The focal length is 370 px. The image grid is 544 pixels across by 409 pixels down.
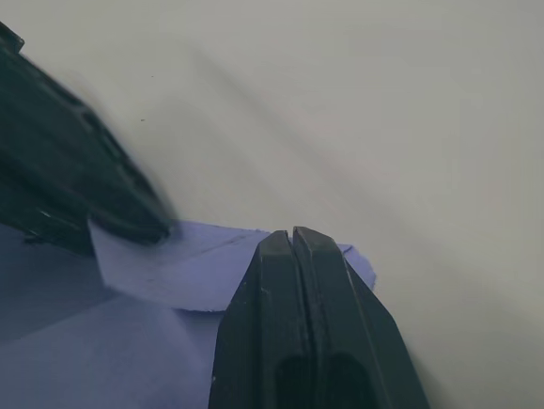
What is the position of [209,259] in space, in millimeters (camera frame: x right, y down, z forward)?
(-18, 15, 104)

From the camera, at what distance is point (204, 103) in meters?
0.154

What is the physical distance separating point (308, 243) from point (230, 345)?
1.08 inches

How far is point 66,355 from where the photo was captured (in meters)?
0.089

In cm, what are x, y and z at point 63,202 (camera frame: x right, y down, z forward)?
(-5.4, 0.0, 9.2)

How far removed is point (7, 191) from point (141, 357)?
0.054 metres

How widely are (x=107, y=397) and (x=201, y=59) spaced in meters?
0.147

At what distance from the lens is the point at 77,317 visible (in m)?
0.095

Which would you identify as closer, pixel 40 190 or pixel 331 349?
pixel 331 349

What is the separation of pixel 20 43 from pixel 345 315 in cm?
11.0

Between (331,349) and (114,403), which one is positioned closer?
(331,349)

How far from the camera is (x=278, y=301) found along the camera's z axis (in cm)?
6.5

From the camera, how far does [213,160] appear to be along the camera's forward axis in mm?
133

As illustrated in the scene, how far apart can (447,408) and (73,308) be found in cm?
9.5

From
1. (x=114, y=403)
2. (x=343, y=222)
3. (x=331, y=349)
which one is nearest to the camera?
(x=331, y=349)

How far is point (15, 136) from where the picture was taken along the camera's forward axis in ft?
0.282

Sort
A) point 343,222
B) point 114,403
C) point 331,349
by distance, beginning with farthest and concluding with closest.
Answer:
point 343,222
point 114,403
point 331,349

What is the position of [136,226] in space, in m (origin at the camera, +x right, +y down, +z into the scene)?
(-0.035, 0.006, 0.094)

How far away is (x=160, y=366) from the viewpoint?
8.6 centimetres

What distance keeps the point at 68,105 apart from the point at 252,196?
59mm

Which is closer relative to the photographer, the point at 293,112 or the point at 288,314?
the point at 288,314

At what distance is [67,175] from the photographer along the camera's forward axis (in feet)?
0.295

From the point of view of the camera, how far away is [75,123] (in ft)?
0.290
